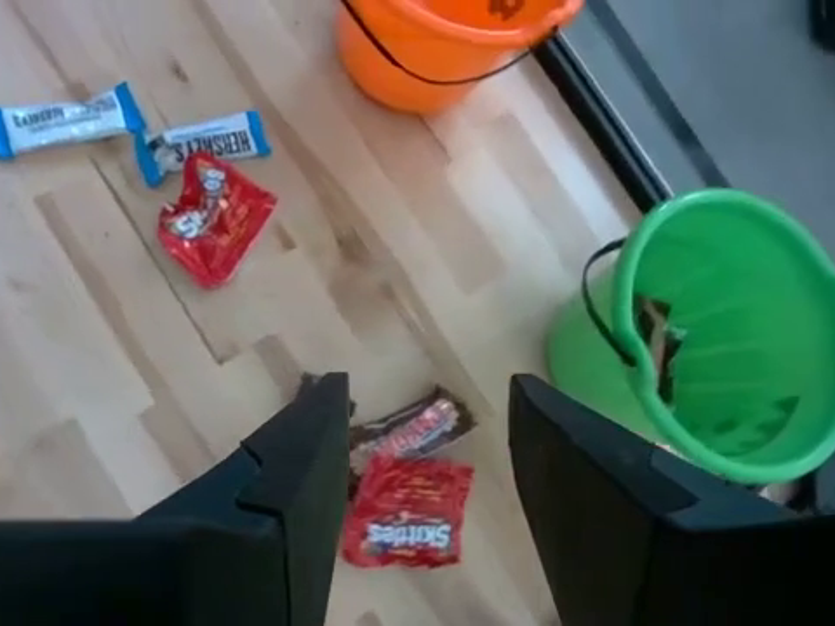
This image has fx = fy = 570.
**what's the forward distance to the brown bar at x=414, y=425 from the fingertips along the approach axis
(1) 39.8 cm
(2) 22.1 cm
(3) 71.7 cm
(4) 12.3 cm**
2

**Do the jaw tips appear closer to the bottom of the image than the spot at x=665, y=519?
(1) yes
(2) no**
2

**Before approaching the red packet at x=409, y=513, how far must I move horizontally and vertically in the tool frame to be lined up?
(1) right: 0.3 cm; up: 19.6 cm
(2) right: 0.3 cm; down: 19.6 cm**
2

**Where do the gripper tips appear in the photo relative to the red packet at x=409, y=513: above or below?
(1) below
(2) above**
2

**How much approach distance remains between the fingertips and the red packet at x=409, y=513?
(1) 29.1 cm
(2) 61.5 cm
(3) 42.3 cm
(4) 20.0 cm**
4

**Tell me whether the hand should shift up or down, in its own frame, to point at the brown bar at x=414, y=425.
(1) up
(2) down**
2

